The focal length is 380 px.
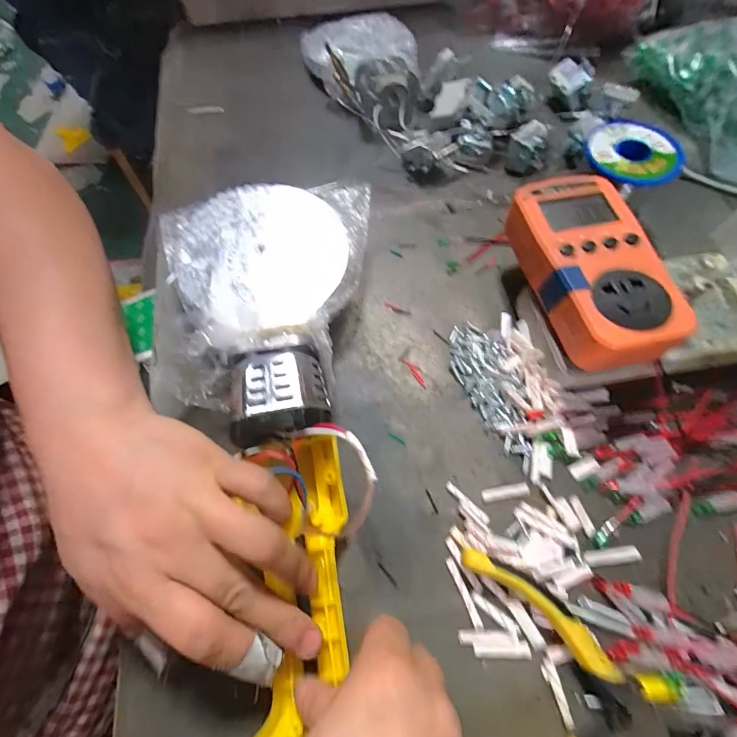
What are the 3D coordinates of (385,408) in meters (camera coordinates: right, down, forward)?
(0.011, 0.026, 0.259)

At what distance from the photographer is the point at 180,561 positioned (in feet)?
0.539

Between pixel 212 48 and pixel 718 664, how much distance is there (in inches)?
27.83

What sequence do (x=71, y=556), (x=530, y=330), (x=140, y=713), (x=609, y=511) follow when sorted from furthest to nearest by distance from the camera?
(x=530, y=330) → (x=609, y=511) → (x=140, y=713) → (x=71, y=556)

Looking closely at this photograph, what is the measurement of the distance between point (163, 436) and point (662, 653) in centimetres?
26.9

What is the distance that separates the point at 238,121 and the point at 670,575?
1.698 ft

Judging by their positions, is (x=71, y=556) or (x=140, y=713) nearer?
(x=71, y=556)

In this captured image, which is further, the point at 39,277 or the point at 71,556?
the point at 39,277

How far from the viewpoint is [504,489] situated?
237 mm

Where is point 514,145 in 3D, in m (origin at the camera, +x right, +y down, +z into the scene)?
(0.129, -0.198, 0.336)

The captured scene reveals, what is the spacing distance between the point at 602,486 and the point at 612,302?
110 mm

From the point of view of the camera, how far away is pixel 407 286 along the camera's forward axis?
0.303 m

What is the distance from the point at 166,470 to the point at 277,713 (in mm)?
129

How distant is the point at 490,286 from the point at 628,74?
0.317 m

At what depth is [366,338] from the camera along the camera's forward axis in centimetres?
28.3

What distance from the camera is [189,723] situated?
19.3cm

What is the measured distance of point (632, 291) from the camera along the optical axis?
0.219 meters

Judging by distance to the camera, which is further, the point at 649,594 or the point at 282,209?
the point at 282,209

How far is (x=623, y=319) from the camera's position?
0.212 m

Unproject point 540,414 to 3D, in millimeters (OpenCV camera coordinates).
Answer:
(110, 29, 248)

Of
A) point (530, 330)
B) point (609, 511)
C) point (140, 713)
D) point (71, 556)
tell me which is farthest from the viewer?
point (530, 330)

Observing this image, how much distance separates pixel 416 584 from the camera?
0.218 metres

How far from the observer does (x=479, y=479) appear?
240 millimetres
